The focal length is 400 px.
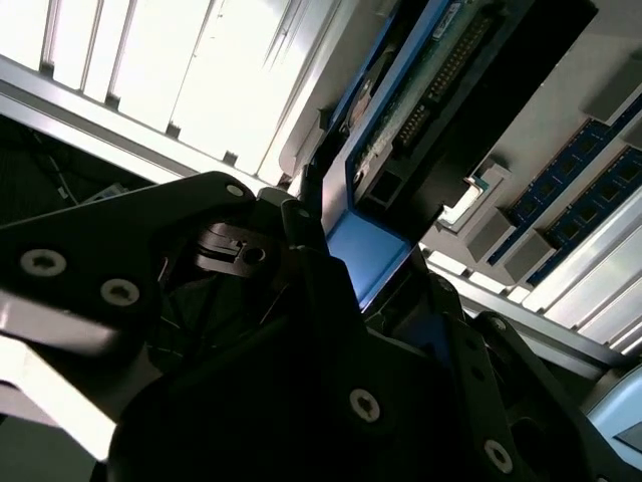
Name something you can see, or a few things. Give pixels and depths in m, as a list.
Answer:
- disk [422, 100]: 0.099 m

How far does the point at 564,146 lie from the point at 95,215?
0.271m

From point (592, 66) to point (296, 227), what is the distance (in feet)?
0.744

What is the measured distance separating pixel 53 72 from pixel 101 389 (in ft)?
0.823

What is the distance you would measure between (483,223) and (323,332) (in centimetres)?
23.2

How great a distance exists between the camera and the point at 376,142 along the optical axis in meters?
0.119

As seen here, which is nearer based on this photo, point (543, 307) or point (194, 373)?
point (194, 373)

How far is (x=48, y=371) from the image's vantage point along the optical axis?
61 millimetres

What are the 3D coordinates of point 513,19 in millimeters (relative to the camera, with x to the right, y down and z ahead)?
(43, -48, 86)

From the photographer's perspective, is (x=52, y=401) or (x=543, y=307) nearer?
(x=52, y=401)

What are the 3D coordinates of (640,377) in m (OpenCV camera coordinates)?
(0.266, 0.114, 0.325)

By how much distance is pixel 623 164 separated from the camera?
0.246 metres

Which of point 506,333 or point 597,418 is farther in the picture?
point 597,418

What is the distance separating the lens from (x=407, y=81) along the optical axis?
0.387 ft

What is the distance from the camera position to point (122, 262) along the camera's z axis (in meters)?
0.071

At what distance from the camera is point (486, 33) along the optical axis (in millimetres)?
90

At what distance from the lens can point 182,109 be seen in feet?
0.817

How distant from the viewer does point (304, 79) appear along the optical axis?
0.786 feet
